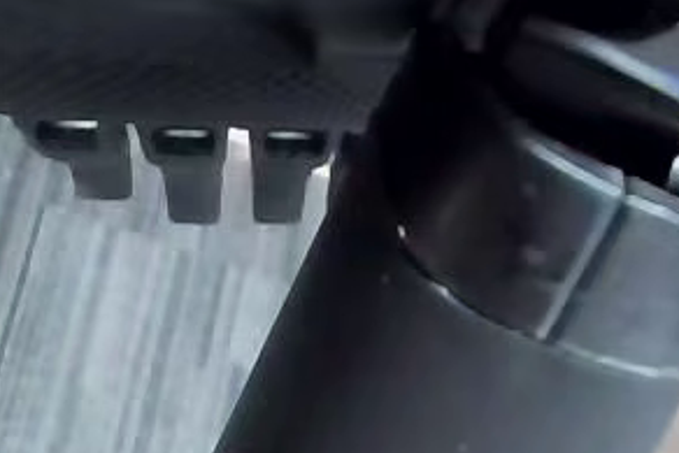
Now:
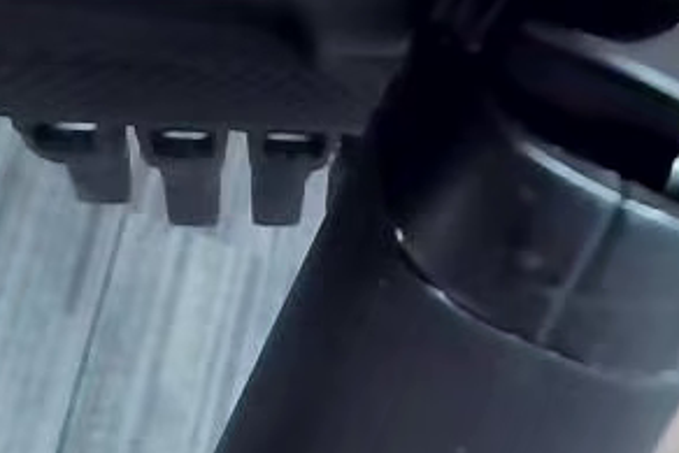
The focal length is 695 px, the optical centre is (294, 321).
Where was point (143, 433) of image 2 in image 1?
[62, 438]
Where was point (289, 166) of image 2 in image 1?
on the gripper
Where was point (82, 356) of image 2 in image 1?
out of view
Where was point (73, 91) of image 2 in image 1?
on the gripper
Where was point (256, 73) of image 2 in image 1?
on the gripper
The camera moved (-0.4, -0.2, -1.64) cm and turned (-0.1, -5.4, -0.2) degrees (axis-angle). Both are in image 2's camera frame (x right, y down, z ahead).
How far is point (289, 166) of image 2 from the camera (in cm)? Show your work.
In image 1: it moves with the camera, so can't triangulate
Estimated depth ≈ 11.8 cm
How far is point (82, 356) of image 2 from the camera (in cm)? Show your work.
In image 1: out of view, so can't triangulate
Estimated depth ≈ 59.2 cm
